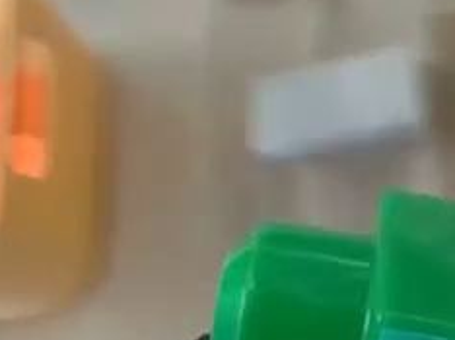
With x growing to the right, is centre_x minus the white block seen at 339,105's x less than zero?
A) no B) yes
B)
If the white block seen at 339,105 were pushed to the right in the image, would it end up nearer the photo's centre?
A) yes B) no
B)
